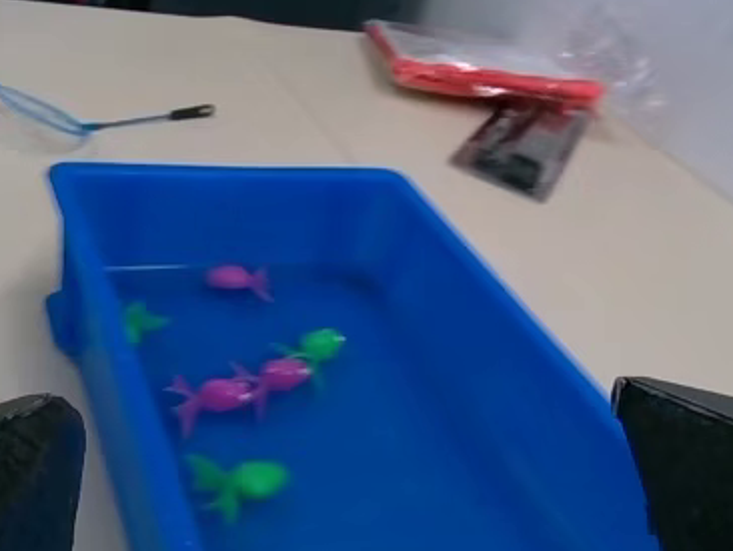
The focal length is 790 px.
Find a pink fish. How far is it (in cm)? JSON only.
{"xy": [219, 393], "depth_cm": 33.9}
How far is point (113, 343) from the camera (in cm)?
27.4
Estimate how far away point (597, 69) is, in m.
0.90
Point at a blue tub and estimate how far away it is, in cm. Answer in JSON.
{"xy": [455, 457], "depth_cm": 34.7}
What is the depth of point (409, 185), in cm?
42.6
